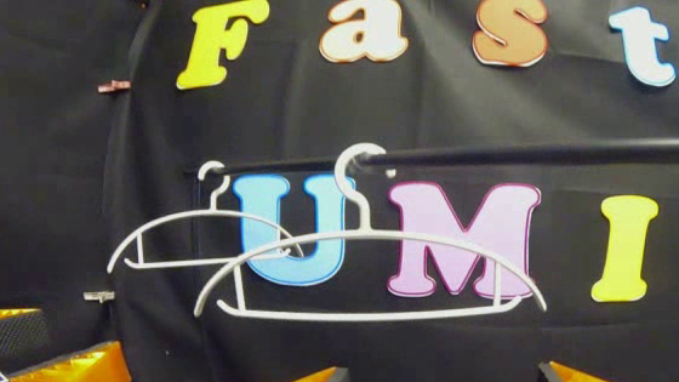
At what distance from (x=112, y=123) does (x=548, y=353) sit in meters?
1.48

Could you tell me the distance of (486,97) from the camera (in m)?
0.89

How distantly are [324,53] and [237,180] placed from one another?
453mm

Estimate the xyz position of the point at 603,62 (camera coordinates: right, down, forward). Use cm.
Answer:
(68.6, -40.9, 81.2)

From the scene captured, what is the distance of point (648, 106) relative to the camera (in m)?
0.77

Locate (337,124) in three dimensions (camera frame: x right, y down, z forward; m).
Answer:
(-0.009, -0.193, 0.984)

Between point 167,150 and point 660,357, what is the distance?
157.0 cm

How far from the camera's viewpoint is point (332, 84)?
99.9 centimetres

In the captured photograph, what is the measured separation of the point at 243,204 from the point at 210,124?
29.0 centimetres

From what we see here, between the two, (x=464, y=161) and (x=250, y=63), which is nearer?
(x=464, y=161)

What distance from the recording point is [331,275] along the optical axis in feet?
3.09

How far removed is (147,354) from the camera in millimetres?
1053

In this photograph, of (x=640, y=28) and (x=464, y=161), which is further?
(x=640, y=28)

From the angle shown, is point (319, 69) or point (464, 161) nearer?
point (464, 161)

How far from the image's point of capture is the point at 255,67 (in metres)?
1.07

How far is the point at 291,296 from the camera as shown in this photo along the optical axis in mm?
974

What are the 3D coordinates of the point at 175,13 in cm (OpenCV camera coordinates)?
(-61.2, -66.8, 112.4)

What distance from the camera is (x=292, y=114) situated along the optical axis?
3.331 ft

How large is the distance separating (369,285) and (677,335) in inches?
34.31

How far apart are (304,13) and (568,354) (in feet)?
4.24

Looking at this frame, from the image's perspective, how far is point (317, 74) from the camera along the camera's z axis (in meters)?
1.01
